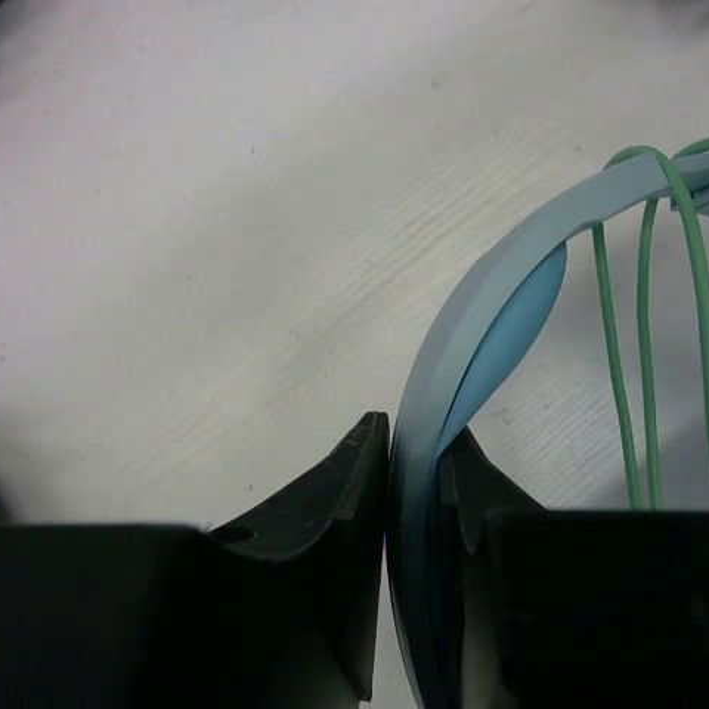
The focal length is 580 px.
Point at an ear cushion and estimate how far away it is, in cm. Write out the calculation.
Location: (508, 340)
Edge pixels: (436, 453), (565, 250)
Size in the image = sqrt((565 - 436)^2 + (453 - 250)^2) = 241 px
True size ≈ 5.2 cm
Depth = focal length * true size / size in the image = 580 * 5.2 / 241 = 12.5 cm
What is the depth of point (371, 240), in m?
0.285
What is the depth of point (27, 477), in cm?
27.8
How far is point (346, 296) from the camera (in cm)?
28.5
